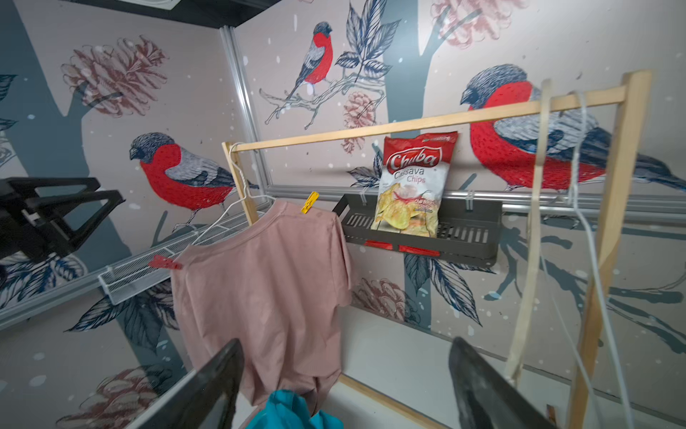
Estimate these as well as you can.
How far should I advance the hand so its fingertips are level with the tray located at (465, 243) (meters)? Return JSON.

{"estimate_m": 0.320}

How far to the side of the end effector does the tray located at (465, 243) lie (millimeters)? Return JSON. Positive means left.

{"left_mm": -226}

